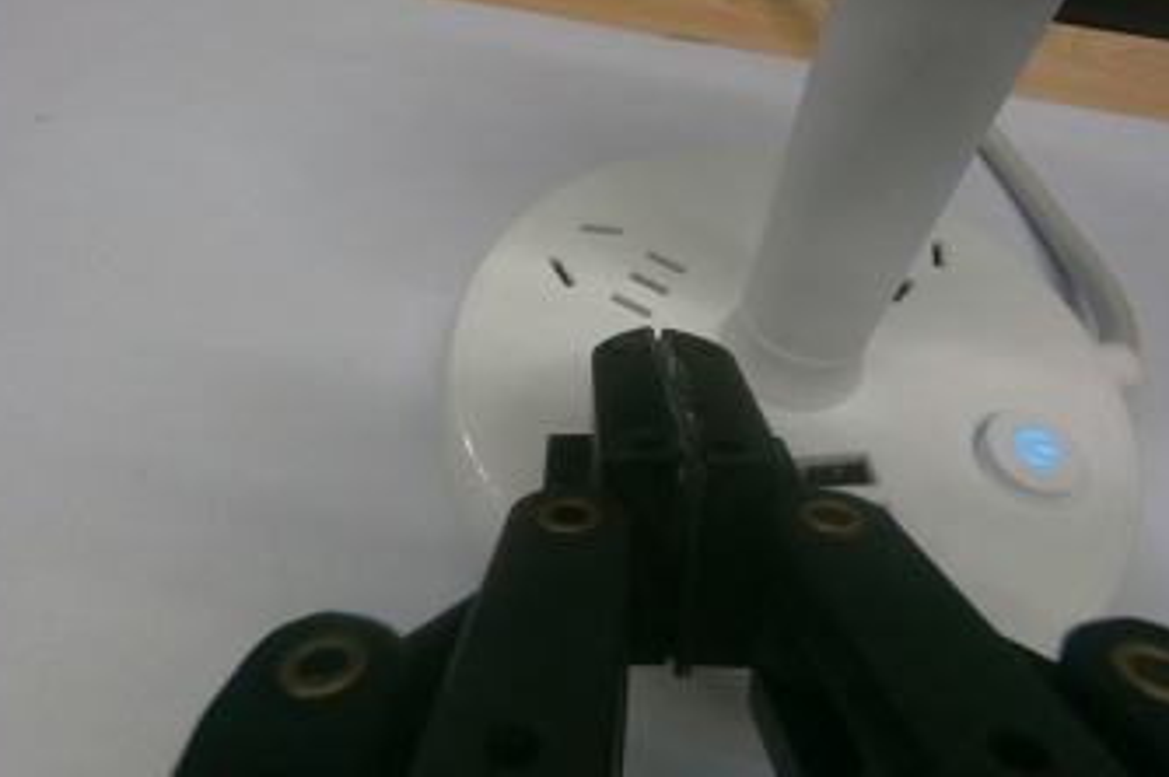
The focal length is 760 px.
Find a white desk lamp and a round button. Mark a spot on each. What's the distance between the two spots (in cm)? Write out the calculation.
White desk lamp: at (922, 365), depth ~ 13.1 cm
Round button: at (1030, 456), depth ~ 11.9 cm
Gap in the image plane ~ 1.9 cm
Depth gap = 13.1 - 11.9 = 1.2 cm
Straight-line distance = sqrt(gap in the image plane**2 + depth gap**2) = sqrt(1.9**2 + 1.2**2) = 2.2 cm
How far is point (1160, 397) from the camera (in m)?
0.170
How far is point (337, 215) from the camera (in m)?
0.189
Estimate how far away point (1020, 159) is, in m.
0.211
